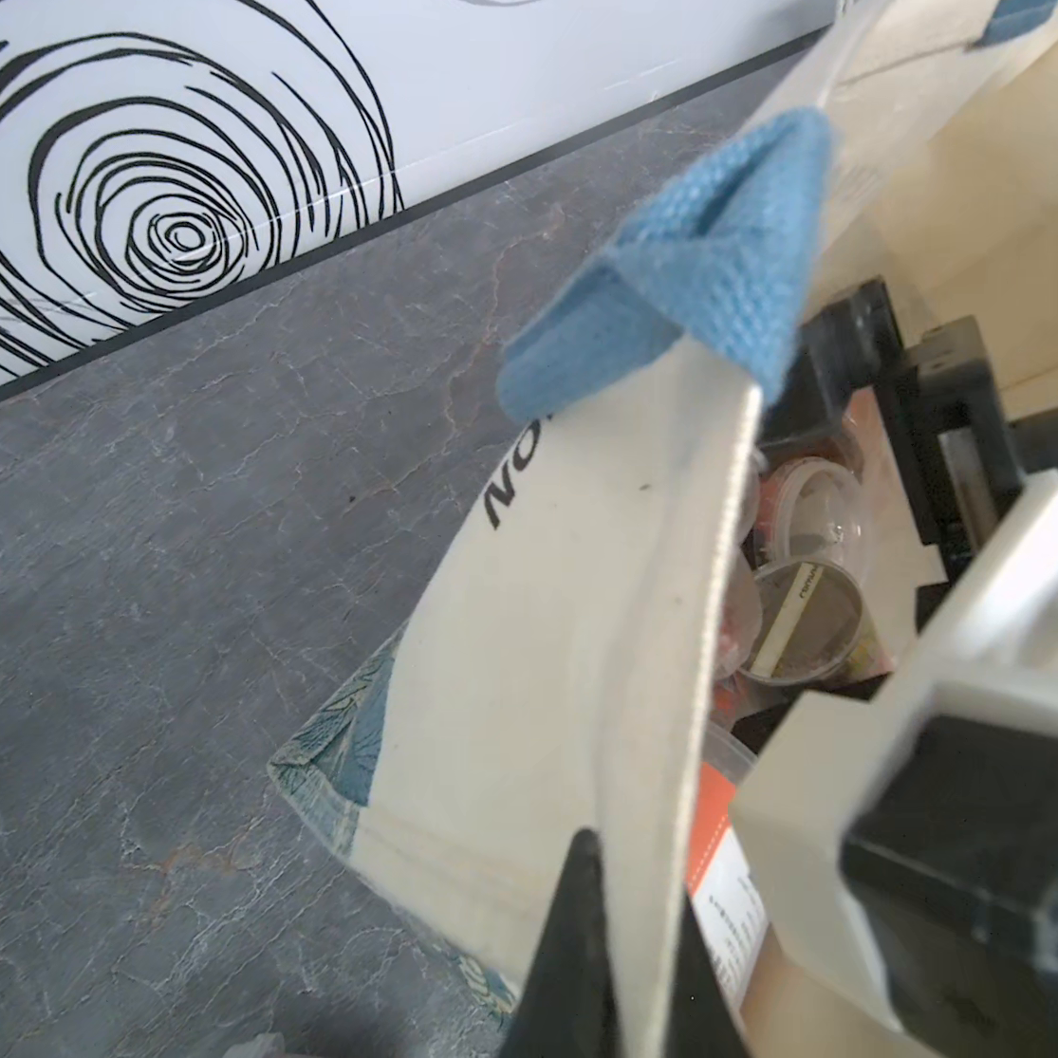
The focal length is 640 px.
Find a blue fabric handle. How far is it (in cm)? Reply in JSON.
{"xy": [700, 269], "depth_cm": 7.2}
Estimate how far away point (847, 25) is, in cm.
11.8
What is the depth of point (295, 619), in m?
0.336
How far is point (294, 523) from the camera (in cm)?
35.8
